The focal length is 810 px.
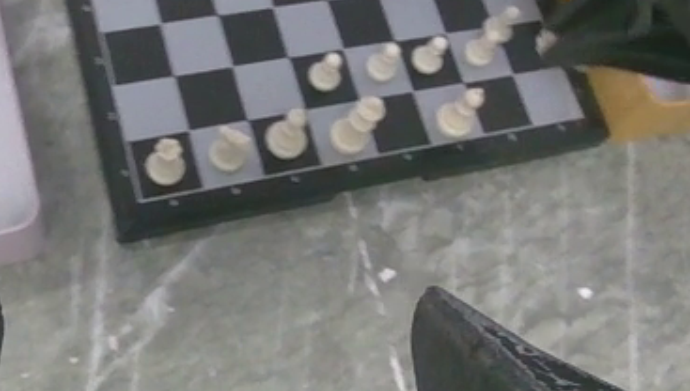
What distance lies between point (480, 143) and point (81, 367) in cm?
24.0

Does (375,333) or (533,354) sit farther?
(375,333)

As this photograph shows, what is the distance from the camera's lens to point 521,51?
0.485 m

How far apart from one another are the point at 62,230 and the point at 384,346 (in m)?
0.172

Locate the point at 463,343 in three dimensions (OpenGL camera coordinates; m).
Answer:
(0.017, -0.021, -0.120)

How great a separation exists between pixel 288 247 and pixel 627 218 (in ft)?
0.655

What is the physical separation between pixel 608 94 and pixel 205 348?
0.268 metres

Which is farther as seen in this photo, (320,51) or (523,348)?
(320,51)

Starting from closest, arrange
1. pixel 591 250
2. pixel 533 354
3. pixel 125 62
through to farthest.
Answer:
pixel 533 354 < pixel 125 62 < pixel 591 250

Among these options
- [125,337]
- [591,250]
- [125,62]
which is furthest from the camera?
[591,250]

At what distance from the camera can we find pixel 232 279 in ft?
1.333

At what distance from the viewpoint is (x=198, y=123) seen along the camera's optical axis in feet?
1.351

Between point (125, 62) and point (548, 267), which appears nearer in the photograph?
point (125, 62)

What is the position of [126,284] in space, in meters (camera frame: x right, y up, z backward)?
(-0.108, -0.044, -0.390)

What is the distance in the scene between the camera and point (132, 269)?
0.393m

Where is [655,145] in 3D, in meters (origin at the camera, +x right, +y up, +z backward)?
(0.182, 0.029, -0.509)

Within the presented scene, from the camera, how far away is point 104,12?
0.418 metres

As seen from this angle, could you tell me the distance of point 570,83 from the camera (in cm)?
48.7

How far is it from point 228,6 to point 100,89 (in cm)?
8.6

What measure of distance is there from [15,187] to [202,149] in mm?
95

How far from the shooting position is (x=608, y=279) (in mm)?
469

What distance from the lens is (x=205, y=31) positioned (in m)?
0.431

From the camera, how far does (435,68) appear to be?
0.458 metres
